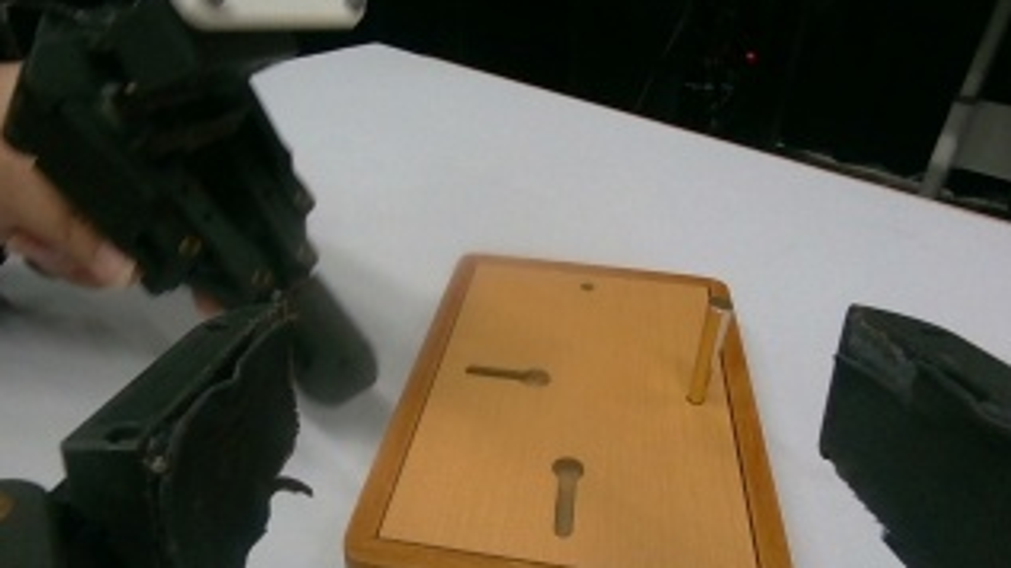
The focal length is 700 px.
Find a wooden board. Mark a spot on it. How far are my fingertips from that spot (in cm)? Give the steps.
Where the fingertips would meet: at (544, 352), depth ≈ 11.2 cm
Wooden board: at (582, 378), depth ≈ 24.9 cm
Forward = object depth − fingertip depth = 24.9 − 11.2 = 13.7 cm
Right of the fingertips ≈ 2.4 cm
Down from the fingertips ≈ 1.7 cm
Straight-line distance = √(forward² + right² + down²) = √(13.7² + 2.4² + 1.7²) = 14.0 cm
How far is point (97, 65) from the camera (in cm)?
19.2
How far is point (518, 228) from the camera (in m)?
0.394
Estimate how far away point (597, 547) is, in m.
0.189
